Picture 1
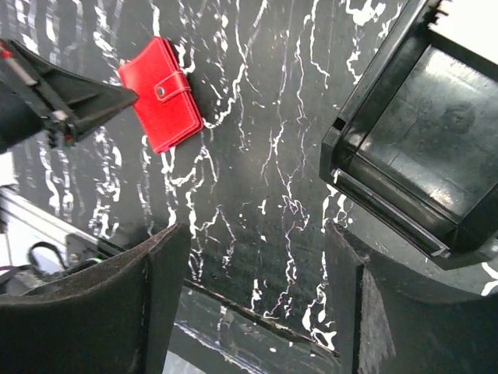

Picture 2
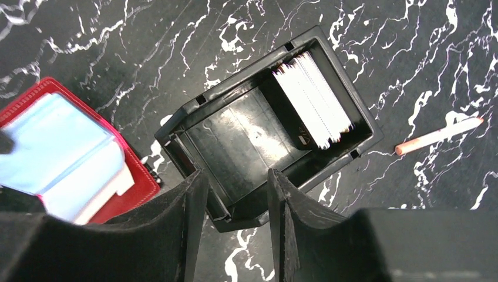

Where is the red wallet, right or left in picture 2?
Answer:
left
